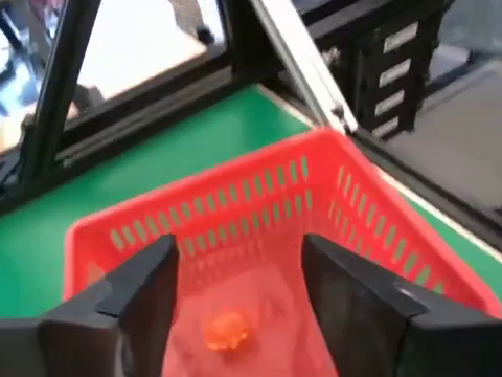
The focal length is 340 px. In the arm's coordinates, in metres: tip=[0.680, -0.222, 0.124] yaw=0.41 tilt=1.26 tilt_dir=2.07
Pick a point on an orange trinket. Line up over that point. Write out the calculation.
Orange trinket: at (226, 332)
Going straight down, the gripper lands at: (274, 358)
Offset right in the picture ≈ -0.020 m
Offset up in the picture ≈ 0.011 m
Picture right, in the arm's axes = (cos(yaw), sin(yaw)) = (cos(0.41), sin(0.41)) = (0.917, 0.399)
Picture up, in the arm's axes = (-sin(yaw), cos(yaw)) = (-0.399, 0.917)
Move = offset right * picture right + offset up * picture up = -0.020 * (0.917, 0.399) + 0.011 * (-0.399, 0.917) = (-0.023, 0.002) m
Target = tip + move = (0.680, -0.222) + (-0.023, 0.002) = (0.657, -0.220) m
Length of the move = sqrt((-0.023)^2 + 0.002^2) = 0.023 m
Lined up already (within 0.02 m)? 0.023 >= 0.02, so no
